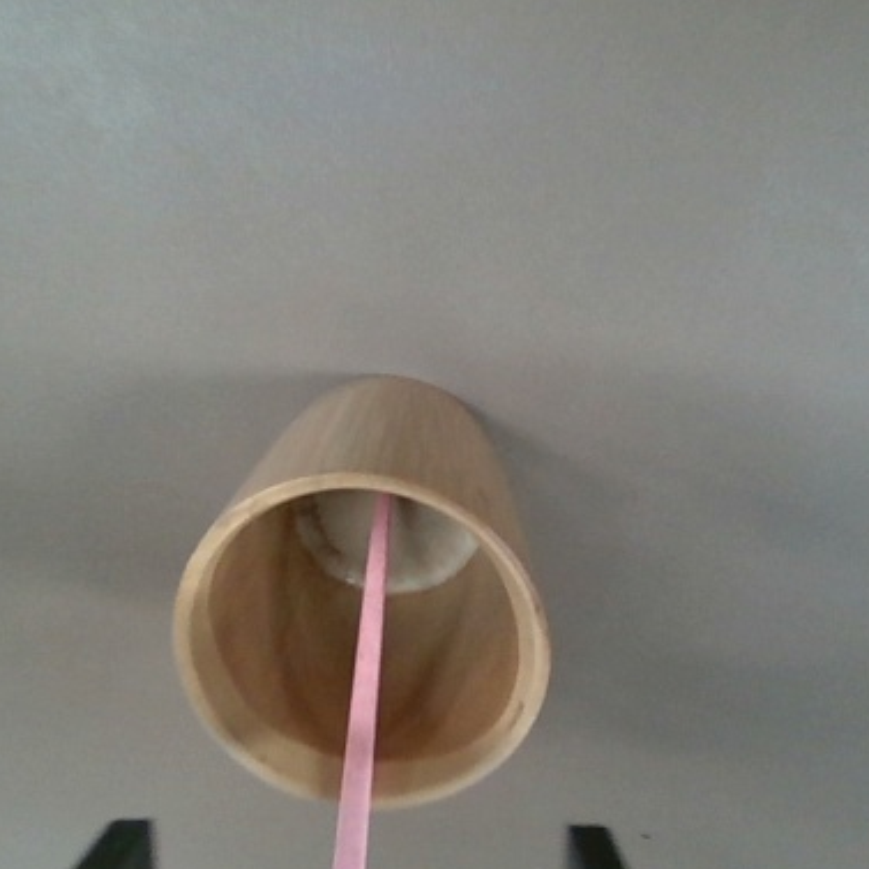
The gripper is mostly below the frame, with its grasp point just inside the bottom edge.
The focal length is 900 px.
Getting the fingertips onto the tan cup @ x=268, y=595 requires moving 1.2 in left, 1.3 in up and 3.3 in forward.
